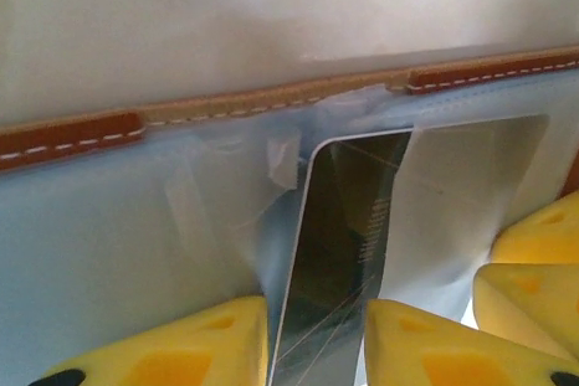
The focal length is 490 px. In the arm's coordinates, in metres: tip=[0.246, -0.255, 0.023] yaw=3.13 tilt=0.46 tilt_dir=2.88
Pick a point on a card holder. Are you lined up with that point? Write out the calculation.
Card holder: pixel (37, 148)
Spot straight below the gripper: (311, 311)
Error right in the picture ≈ -0.037 m
Error up in the picture ≈ 0.045 m
Picture right, in the arm's axes = (cos(yaw), sin(yaw)) = (cos(3.13), sin(3.13)) = (-1.000, 0.012)
Picture up, in the arm's axes = (-sin(yaw), cos(yaw)) = (-0.012, -1.000)
Move = error right * picture right + error up * picture up = -0.037 * (-1.000, 0.012) + 0.045 * (-0.012, -1.000) = (0.036, -0.045) m
New position = tip + move = (0.246, -0.255) + (0.036, -0.045) = (0.282, -0.300) m
Distance to move = sqrt(0.036^2 + (-0.045)^2) = 0.058 m
Lined up (within 0.02 m)? 0.058 >= 0.02, so no
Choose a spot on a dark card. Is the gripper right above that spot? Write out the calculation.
Dark card: pixel (347, 227)
Spot straight below the gripper: (311, 311)
Error right in the picture ≈ 0.008 m
Error up in the picture ≈ 0.019 m
Picture right, in the arm's axes = (cos(yaw), sin(yaw)) = (cos(3.13), sin(3.13)) = (-1.000, 0.012)
Picture up, in the arm's axes = (-sin(yaw), cos(yaw)) = (-0.012, -1.000)
Move = error right * picture right + error up * picture up = 0.008 * (-1.000, 0.012) + 0.019 * (-0.012, -1.000) = (-0.008, -0.019) m
New position = tip + move = (0.246, -0.255) + (-0.008, -0.019) = (0.238, -0.274) m
Distance to move = sqrt((-0.008)^2 + (-0.019)^2) = 0.021 m
Lined up (within 0.02 m)? 0.021 >= 0.02, so no
